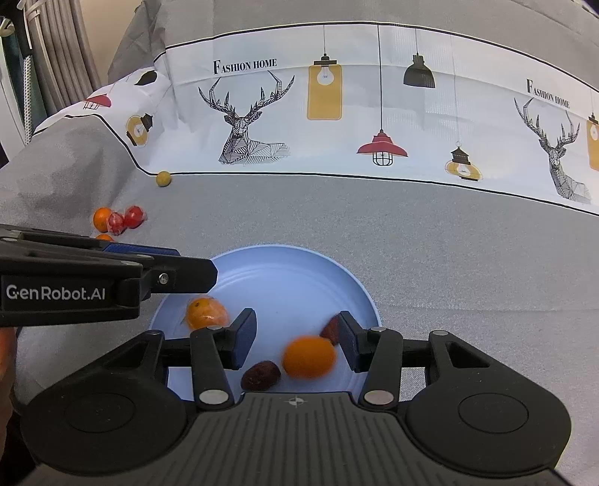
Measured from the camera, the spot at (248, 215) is 13.8 inches away.
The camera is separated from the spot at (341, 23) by 14.5 inches.
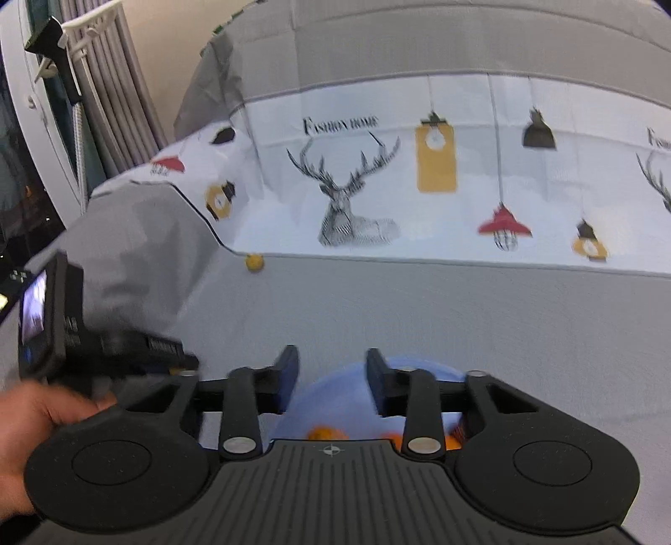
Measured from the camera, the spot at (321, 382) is 10.2 inches away.
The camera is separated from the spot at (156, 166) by 17.2 inches.
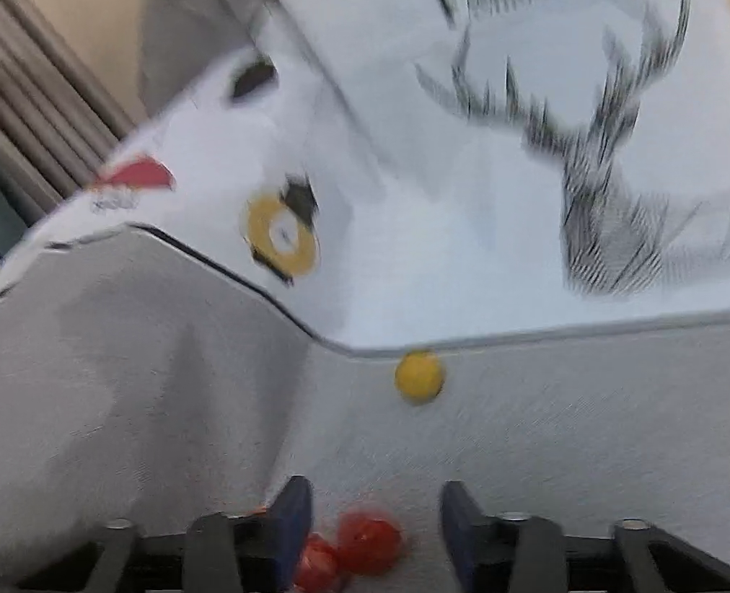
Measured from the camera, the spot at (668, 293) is 9.5 inches away.
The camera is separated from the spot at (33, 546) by 7.7 inches.
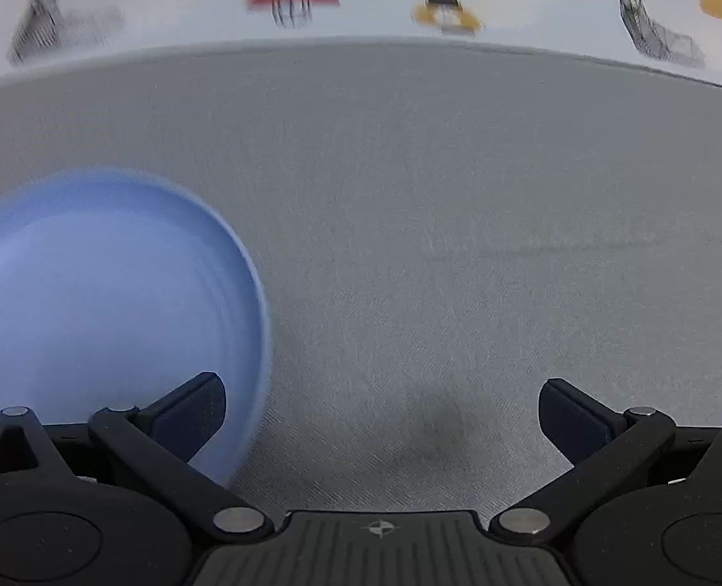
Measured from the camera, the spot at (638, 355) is 8.3 inches away.
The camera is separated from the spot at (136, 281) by 8.3 inches.
